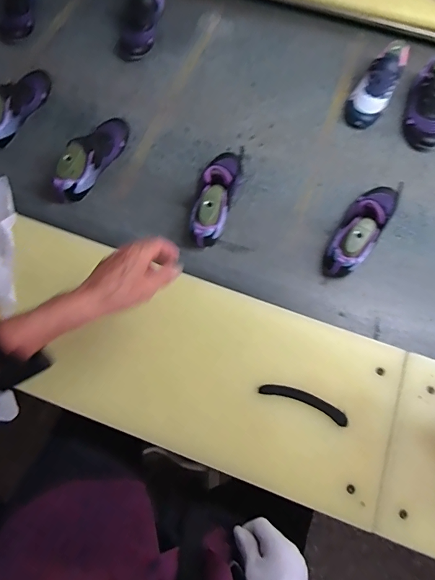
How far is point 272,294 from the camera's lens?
72.0 centimetres

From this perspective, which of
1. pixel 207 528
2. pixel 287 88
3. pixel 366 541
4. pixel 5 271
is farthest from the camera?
pixel 366 541

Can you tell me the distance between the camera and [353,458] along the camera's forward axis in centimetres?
56.6

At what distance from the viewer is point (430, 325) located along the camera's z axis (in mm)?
696

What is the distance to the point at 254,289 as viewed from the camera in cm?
72.4

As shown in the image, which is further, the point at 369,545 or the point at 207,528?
the point at 369,545

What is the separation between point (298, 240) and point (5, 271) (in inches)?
20.84

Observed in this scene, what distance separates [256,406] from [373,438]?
0.583ft

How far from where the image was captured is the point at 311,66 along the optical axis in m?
0.916

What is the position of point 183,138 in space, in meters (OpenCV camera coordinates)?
(-0.072, -0.321, 0.820)

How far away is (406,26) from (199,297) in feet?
2.807

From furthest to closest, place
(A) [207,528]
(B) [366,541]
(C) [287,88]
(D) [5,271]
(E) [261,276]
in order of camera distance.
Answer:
(B) [366,541] > (C) [287,88] > (E) [261,276] > (D) [5,271] > (A) [207,528]

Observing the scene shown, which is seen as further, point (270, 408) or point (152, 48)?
point (152, 48)

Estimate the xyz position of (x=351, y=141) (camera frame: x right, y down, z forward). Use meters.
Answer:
(0.289, -0.321, 0.838)

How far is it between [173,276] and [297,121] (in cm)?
54.3

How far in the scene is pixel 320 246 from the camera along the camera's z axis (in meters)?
0.752

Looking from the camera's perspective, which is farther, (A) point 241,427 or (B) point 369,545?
(B) point 369,545

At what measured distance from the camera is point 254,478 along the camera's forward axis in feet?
1.855

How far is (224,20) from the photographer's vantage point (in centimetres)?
96.4

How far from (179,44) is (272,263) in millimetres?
610

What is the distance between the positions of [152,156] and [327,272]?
42.9 centimetres

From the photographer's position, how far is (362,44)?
3.038 feet

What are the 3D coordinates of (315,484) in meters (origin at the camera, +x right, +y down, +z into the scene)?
(0.141, 0.280, 0.559)
